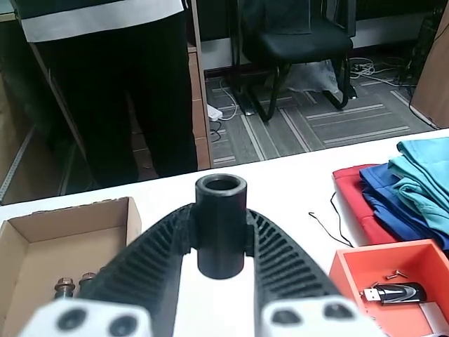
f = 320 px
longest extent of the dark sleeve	2 inches
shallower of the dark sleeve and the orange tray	The dark sleeve
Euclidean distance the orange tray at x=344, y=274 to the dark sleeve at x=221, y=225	9 inches
